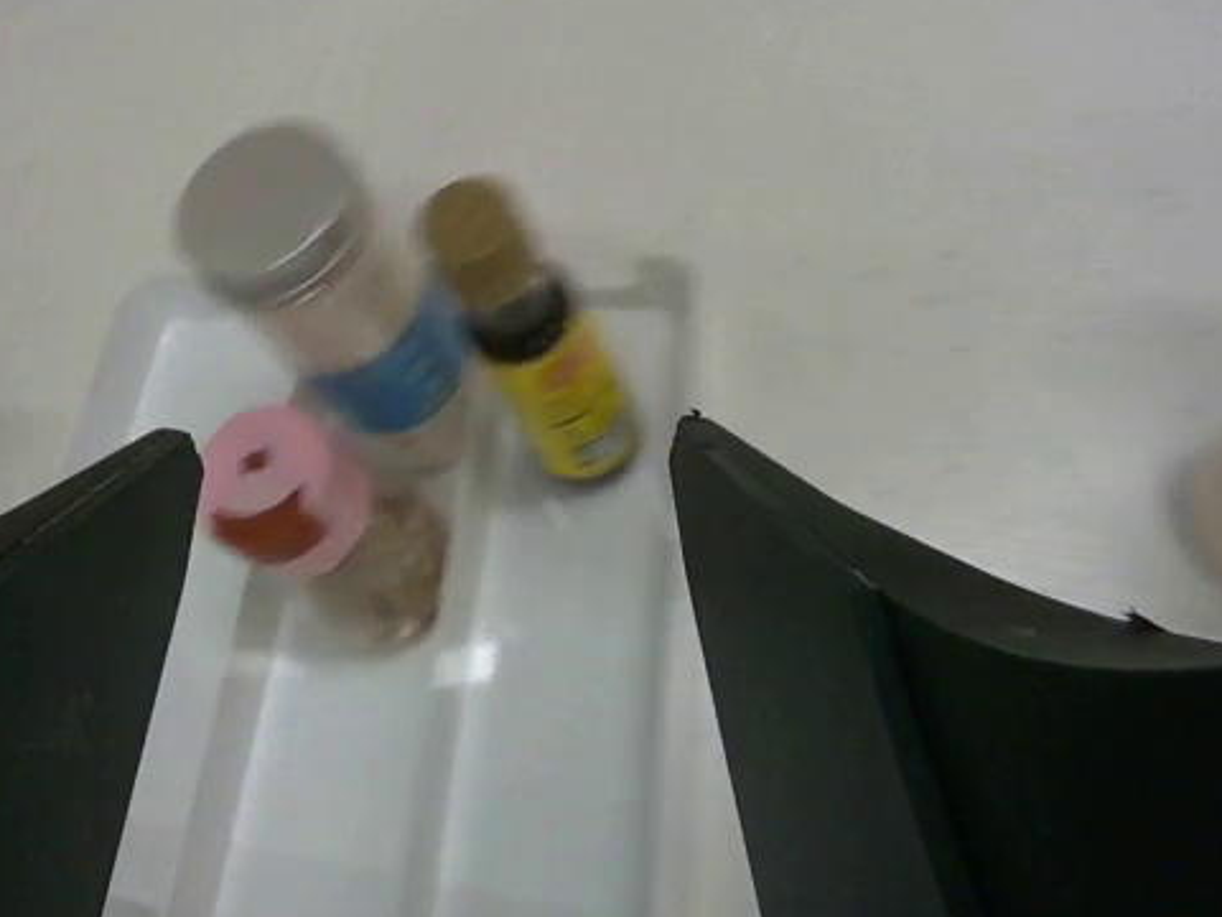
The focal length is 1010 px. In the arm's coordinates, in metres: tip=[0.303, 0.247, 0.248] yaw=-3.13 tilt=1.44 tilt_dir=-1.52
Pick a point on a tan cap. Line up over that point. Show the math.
Tan cap: pixel (479, 245)
Going straight down, the gripper lands at: (675, 717)
Error right in the picture ≈ -0.013 m
Error up in the picture ≈ 0.088 m
Picture right, in the arm's axes = (cos(yaw), sin(yaw)) = (cos(-3.13), sin(-3.13)) = (-1.000, -0.012)
Picture up, in the arm's axes = (-sin(yaw), cos(yaw)) = (0.012, -1.000)
Move = error right · picture right + error up · picture up = -0.013 · (-1.000, -0.012) + 0.088 · (0.012, -1.000) = (0.014, -0.088) m
New position = tip + move = (0.303, 0.247) + (0.014, -0.088) = (0.317, 0.159) m
Distance to move = √(0.014² + (-0.088)²) = 0.089 m
Lined up to begin with (within 0.02 m)? 0.089 ≥ 0.02, so no
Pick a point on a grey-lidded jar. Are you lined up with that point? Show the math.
Grey-lidded jar: pixel (283, 235)
Going straight down, the gripper lands at: (675, 717)
Error right in the picture ≈ -0.071 m
Error up in the picture ≈ 0.107 m
Picture right, in the arm's axes = (cos(yaw), sin(yaw)) = (cos(-3.13), sin(-3.13)) = (-1.000, -0.012)
Picture up, in the arm's axes = (-sin(yaw), cos(yaw)) = (0.012, -1.000)
Move = error right · picture right + error up · picture up = -0.071 · (-1.000, -0.012) + 0.107 · (0.012, -1.000) = (0.072, -0.106) m
New position = tip + move = (0.303, 0.247) + (0.072, -0.106) = (0.375, 0.141) m
Distance to move = √(0.072² + (-0.106)²) = 0.128 m
Lined up (within 0.02 m)? 0.128 ≥ 0.02, so no
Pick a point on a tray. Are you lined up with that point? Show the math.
Tray: pixel (497, 770)
Going straight down, the gripper lands at: (675, 717)
Error right in the picture ≈ -0.061 m
Error up in the picture ≈ -0.012 m
Picture right, in the arm's axes = (cos(yaw), sin(yaw)) = (cos(-3.13), sin(-3.13)) = (-1.000, -0.012)
Picture up, in the arm's axes = (-sin(yaw), cos(yaw)) = (0.012, -1.000)
Move = error right · picture right + error up · picture up = -0.061 · (-1.000, -0.012) + (-0.012) · (0.012, -1.000) = (0.061, 0.013) m
New position = tip + move = (0.303, 0.247) + (0.061, 0.013) = (0.364, 0.260) m
Distance to move = √(0.061² + 0.013²) = 0.062 m
Lined up (within 0.02 m)? 0.062 ≥ 0.02, so no
